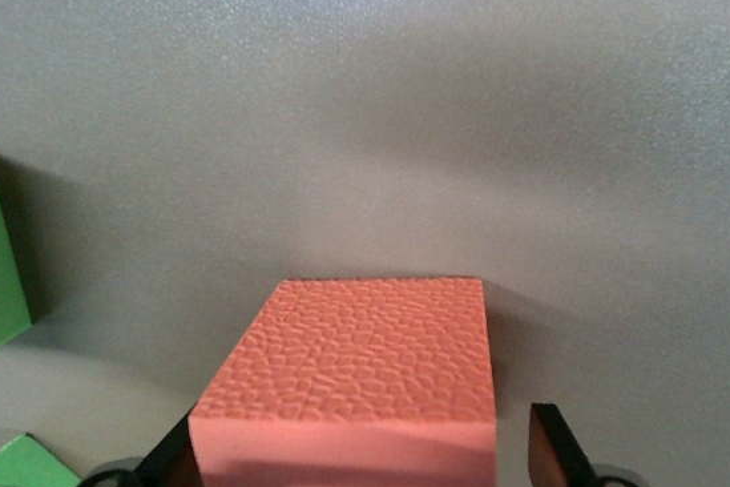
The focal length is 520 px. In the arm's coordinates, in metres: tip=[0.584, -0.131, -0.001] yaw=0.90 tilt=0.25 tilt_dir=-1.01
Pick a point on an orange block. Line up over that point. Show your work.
Orange block: pixel (361, 387)
Where the gripper would land: (381, 416)
Error right in the image ≈ 0.005 m, ignoring height (the point only appears left of the landing spot because of the viewpoint)
Error up in the image ≈ 0.047 m
Image right, in the arm's axes = (cos(yaw), sin(yaw)) = (cos(0.90), sin(0.90)) = (0.622, 0.783)
Image up, in the arm's axes = (-sin(yaw), cos(yaw)) = (-0.783, 0.622)
Move = error right × image right + error up × image up = 0.005 × (0.622, 0.783) + 0.047 × (-0.783, 0.622) = (-0.034, 0.033) m
New position = tip + move = (0.584, -0.131) + (-0.034, 0.033) = (0.550, -0.098) m
Distance to move = √((-0.034)² + 0.033²) = 0.047 m
Lined up before moving (within 0.02 m)? 0.047 ≥ 0.02, so no
